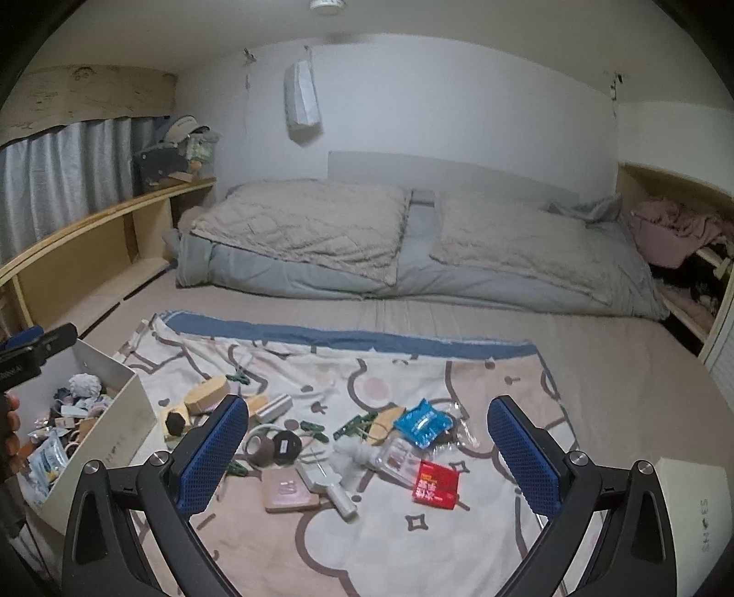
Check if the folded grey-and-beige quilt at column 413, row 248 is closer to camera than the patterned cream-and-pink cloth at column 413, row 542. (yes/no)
No

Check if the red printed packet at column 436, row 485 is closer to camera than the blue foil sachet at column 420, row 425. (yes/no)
Yes

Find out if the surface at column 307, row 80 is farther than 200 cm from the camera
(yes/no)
No

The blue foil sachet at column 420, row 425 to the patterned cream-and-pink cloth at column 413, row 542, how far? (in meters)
Looks like 0.174 m.

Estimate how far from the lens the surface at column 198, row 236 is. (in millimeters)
761 mm or so.

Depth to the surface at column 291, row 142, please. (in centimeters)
Roughly 100.6 cm from the viewpoint.

